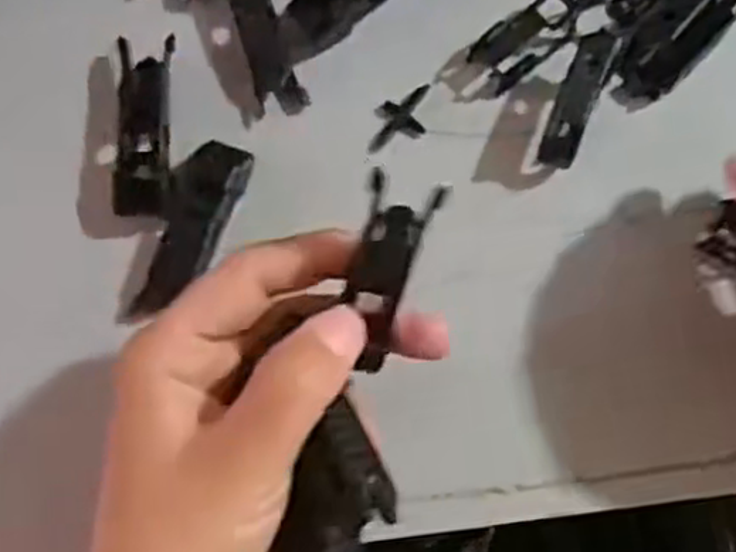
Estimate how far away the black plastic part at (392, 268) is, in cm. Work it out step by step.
Opposite edges: (379, 167), (366, 372)
True size ≈ 5.6 cm
Size in pixels = √((379 - 366)² + (372 - 167)²) = 205 px
Focal length ≈ 960 px
Depth = focal length × true size / size in pixels = 960 × 5.6 / 205 = 26.2 cm
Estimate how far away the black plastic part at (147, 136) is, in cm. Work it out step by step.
Opposite edges: (125, 37), (120, 216)
True size ≈ 6.2 cm
Size in pixels = √((125 - 120)² + (216 - 37)²) = 179 px
Depth = focal length × true size / size in pixels = 960 × 6.2 / 179 = 33.3 cm
